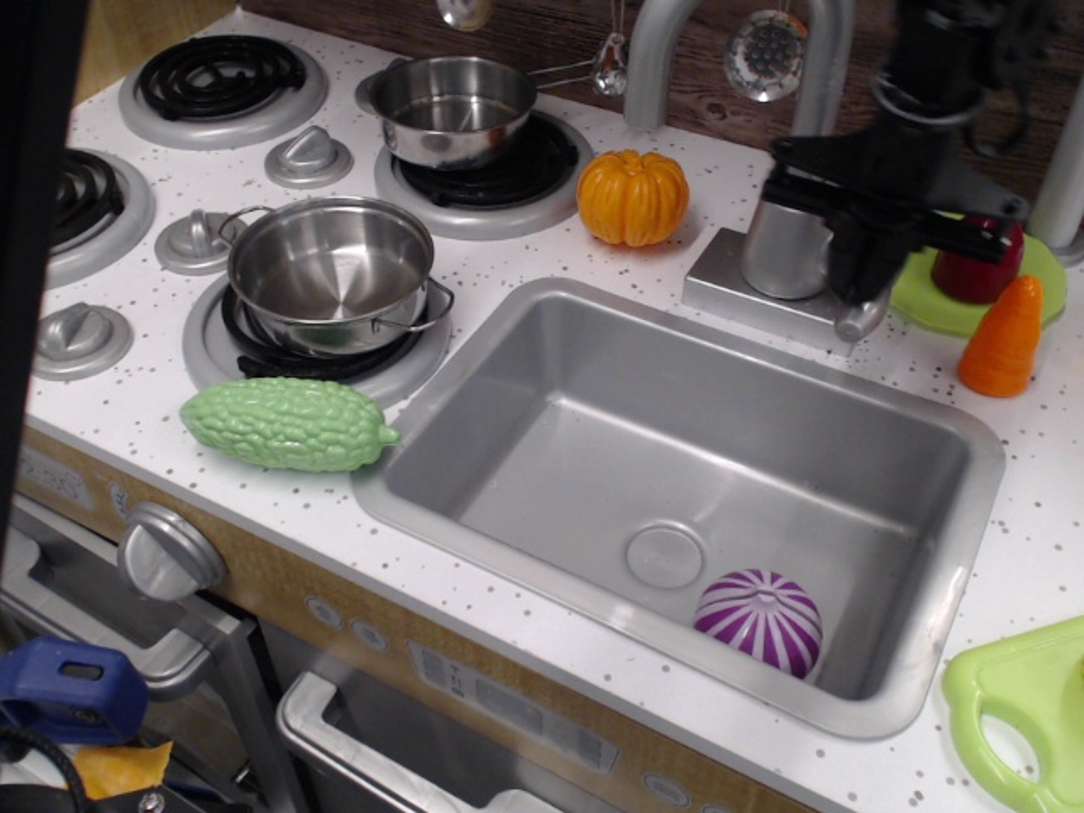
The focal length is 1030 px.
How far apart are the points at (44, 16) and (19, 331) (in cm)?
4.6
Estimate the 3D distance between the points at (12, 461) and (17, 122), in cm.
5.6
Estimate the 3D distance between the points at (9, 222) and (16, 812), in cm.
19.0
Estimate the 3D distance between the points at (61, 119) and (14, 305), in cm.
2.9
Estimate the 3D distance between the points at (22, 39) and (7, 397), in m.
0.054
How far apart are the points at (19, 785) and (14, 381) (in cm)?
16.5
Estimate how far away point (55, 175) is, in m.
0.146
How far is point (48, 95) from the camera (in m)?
0.139
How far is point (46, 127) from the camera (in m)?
0.141
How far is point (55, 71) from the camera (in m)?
0.138
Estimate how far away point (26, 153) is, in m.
0.141
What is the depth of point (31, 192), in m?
0.144
